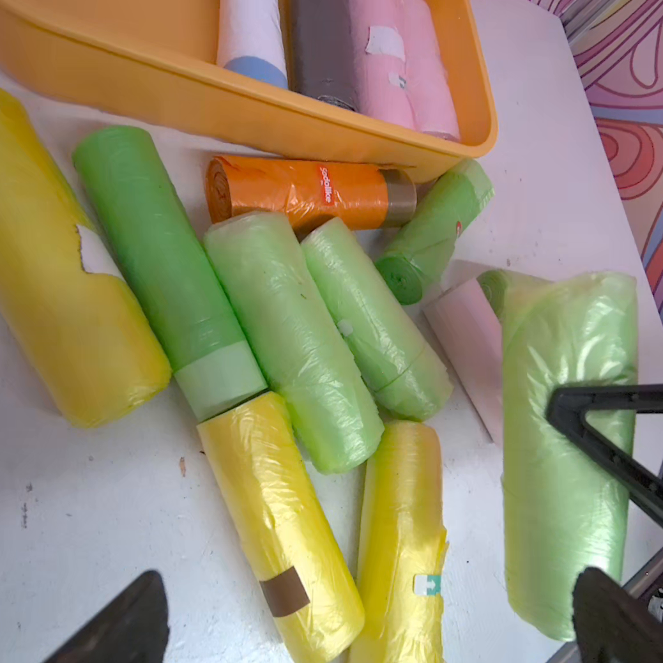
For alignment with the pale green roll at pixel (x=403, y=370), would you move the gripper left or right? Answer in a sentence.
To center on the pale green roll at pixel (x=403, y=370), the arm must translate right.

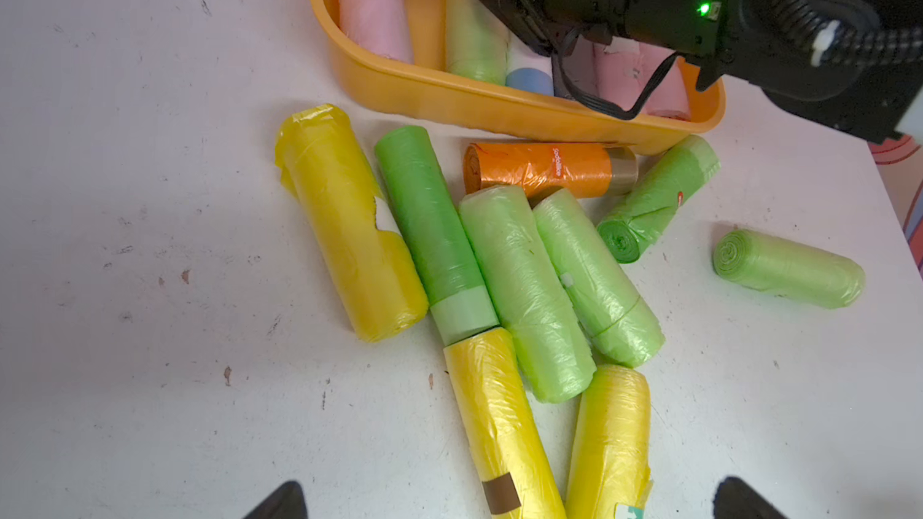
For alignment with the yellow roll at pixel (x=321, y=159), would you move the gripper left or right? Answer in a sentence.
To center on the yellow roll at pixel (x=321, y=159), the arm must translate left.

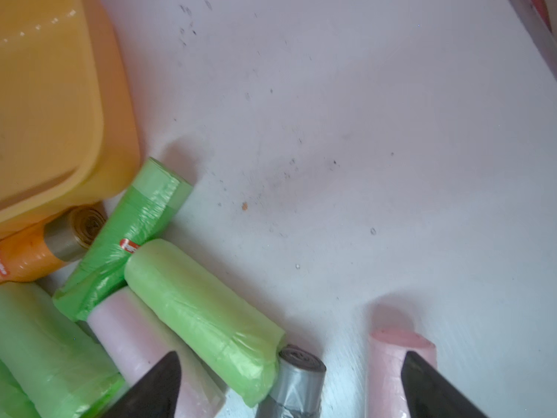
For alignment with the light green roll at pixel (x=232, y=335), would you move the gripper left or right? Answer in a sentence.
To center on the light green roll at pixel (x=232, y=335), the arm must translate left.

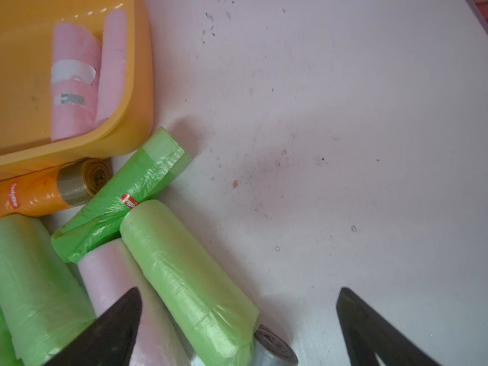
For alignment with the pink plastic roll at pixel (x=111, y=272), would you move the gripper left or right? Answer in a sentence.
To center on the pink plastic roll at pixel (x=111, y=272), the arm must translate left.

